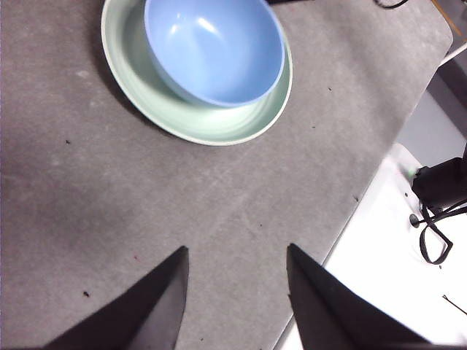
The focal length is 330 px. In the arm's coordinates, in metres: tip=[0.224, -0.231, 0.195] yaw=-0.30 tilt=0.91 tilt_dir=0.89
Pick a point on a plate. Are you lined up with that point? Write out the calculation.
Plate: at (200, 124)
Spot straight below the gripper: (147, 302)
Error right in the picture ≈ 0.030 m
Error up in the picture ≈ 0.170 m
Picture right, in the arm's axes = (cos(yaw), sin(yaw)) = (cos(-0.30), sin(-0.30)) = (0.955, -0.296)
Picture up, in the arm's axes = (-sin(yaw), cos(yaw)) = (0.296, 0.955)
Move = error right · picture right + error up · picture up = 0.030 · (0.955, -0.296) + 0.170 · (0.296, 0.955) = (0.079, 0.153) m
Goal = tip + move = (0.224, -0.231) + (0.079, 0.153) = (0.303, -0.078) m
Distance to move = √(0.079² + 0.153²) = 0.172 m
Lined up (within 0.02 m)? 0.172 ≥ 0.02, so no
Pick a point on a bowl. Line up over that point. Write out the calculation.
Bowl: at (216, 50)
Spot straight below the gripper: (147, 302)
Error right in the picture ≈ 0.043 m
Error up in the picture ≈ 0.273 m
Picture right, in the arm's axes = (cos(yaw), sin(yaw)) = (cos(-0.30), sin(-0.30)) = (0.955, -0.296)
Picture up, in the arm's axes = (-sin(yaw), cos(yaw)) = (0.296, 0.955)
Move = error right · picture right + error up · picture up = 0.043 · (0.955, -0.296) + 0.273 · (0.296, 0.955) = (0.122, 0.248) m
Goal = tip + move = (0.224, -0.231) + (0.122, 0.248) = (0.346, 0.017) m
Distance to move = √(0.122² + 0.248²) = 0.276 m
Lined up before the move (within 0.02 m)? 0.276 ≥ 0.02, so no
